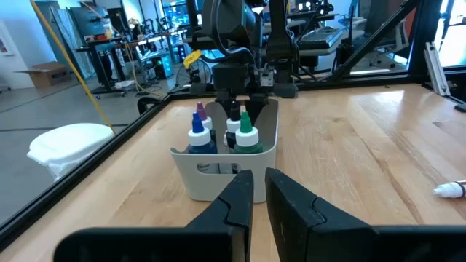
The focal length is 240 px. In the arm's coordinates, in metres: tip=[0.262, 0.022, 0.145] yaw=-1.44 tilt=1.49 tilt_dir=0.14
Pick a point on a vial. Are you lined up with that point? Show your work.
Vial: pixel (451, 191)
Where the gripper would land if lowered vertically: below the image
Error right in the image ≈ 0.227 m
Error up in the image ≈ 0.129 m
Image right, in the arm's axes = (cos(yaw), sin(yaw)) = (cos(-1.44), sin(-1.44)) = (0.130, -0.991)
Image up, in the arm's axes = (-sin(yaw), cos(yaw)) = (0.991, 0.130)
Move = error right × image right + error up × image up = 0.227 × (0.130, -0.991) + 0.129 × (0.991, 0.130) = (0.157, -0.208) m
Target = tip + move = (0.262, 0.022) + (0.157, -0.208) = (0.419, -0.186) m
Length of the move = √(0.157² + (-0.208)²) = 0.261 m
Lined up (within 0.02 m)? 0.261 ≥ 0.02, so no
